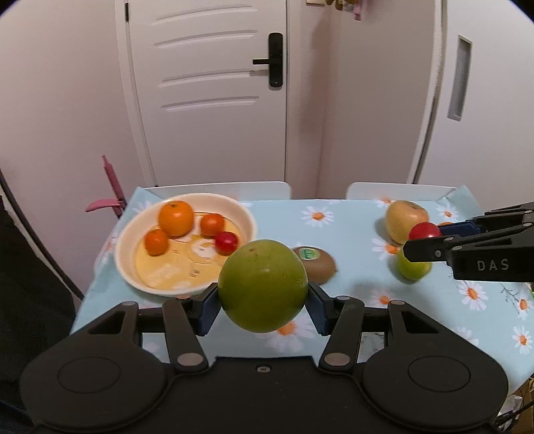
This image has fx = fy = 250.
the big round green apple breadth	4.9 centimetres
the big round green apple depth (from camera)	11.7 centimetres
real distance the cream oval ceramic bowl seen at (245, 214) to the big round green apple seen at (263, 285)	24.6 centimetres
